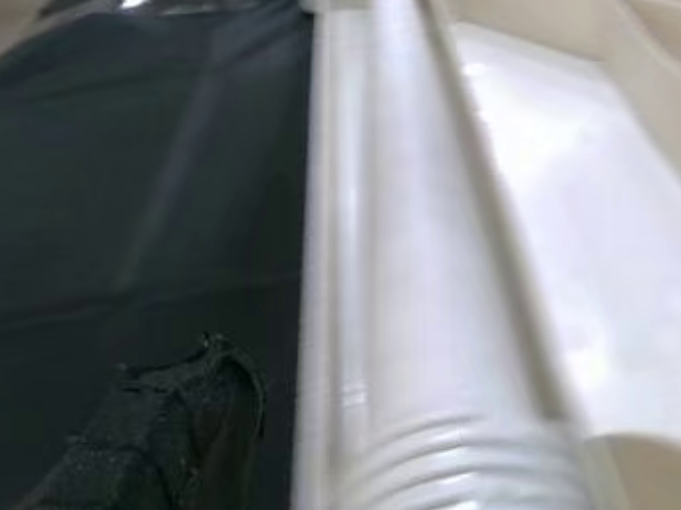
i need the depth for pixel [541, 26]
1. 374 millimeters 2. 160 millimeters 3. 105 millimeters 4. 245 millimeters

1

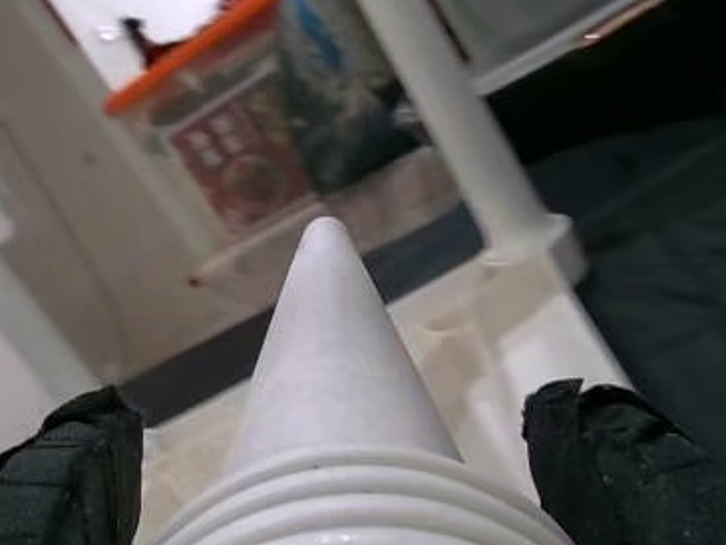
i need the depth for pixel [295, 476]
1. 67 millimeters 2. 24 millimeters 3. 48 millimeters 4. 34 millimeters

1

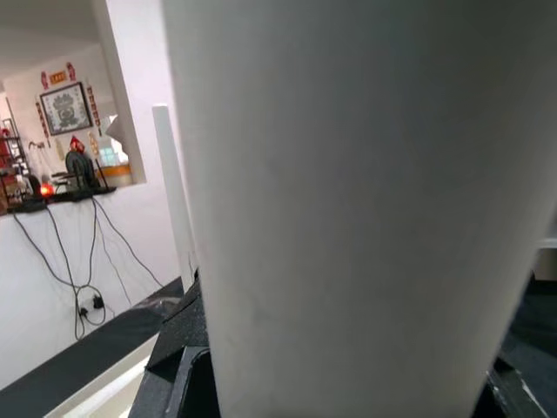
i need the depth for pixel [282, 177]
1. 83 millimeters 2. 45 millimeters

2

